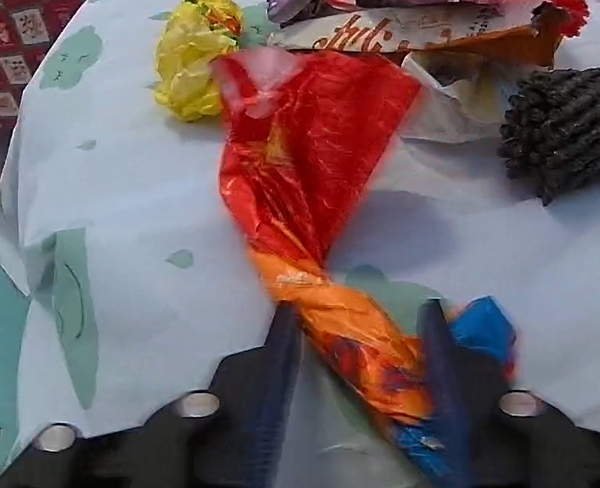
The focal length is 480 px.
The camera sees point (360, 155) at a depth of 13.2 cm.
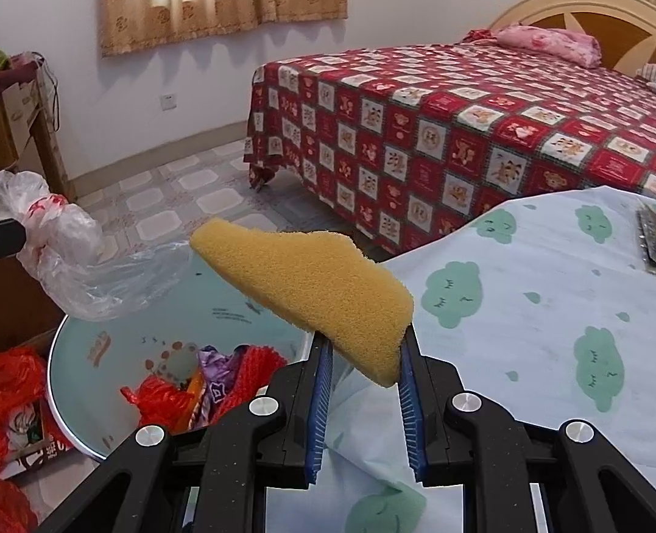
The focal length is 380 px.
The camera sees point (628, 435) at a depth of 16.0 cm.
